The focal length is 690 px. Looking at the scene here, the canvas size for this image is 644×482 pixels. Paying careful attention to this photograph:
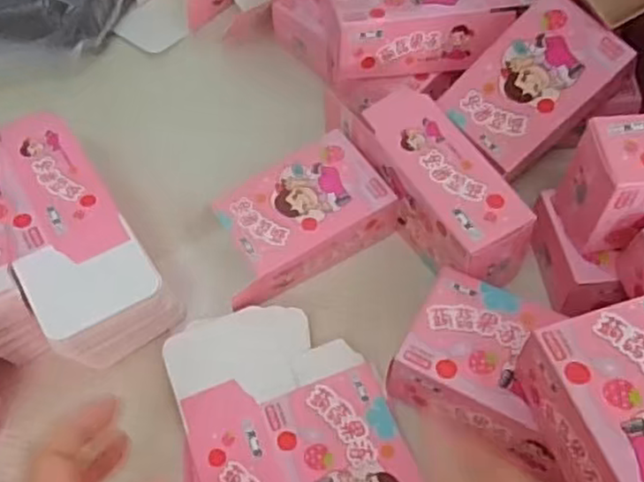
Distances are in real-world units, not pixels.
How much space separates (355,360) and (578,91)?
0.216m

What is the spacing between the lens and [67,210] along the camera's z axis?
0.422 m

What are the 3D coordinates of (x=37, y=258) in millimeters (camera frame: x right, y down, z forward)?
(-167, 10, 402)

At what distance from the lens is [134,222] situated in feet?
1.580

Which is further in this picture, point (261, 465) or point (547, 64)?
point (547, 64)

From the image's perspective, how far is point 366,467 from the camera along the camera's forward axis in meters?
0.383

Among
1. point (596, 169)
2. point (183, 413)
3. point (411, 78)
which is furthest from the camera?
point (411, 78)

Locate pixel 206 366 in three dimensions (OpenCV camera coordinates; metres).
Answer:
(-0.070, 0.076, 0.417)

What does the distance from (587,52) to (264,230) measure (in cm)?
23.1

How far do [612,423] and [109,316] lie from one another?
0.261m

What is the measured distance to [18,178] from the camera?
0.436 m

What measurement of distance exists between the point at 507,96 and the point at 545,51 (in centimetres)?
3.6

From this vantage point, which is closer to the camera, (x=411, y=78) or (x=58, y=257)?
(x=58, y=257)

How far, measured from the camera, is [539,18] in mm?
445

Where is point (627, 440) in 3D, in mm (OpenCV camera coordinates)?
(132, 86, 303)

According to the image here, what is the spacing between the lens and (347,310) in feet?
1.476

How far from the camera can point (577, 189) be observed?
396 mm

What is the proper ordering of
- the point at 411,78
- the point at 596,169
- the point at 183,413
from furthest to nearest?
the point at 411,78 > the point at 183,413 > the point at 596,169

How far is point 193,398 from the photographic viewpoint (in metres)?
0.410

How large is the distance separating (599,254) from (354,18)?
0.716 feet

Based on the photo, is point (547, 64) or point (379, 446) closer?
point (379, 446)

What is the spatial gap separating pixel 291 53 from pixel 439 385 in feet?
1.038

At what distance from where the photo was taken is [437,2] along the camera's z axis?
0.474 meters
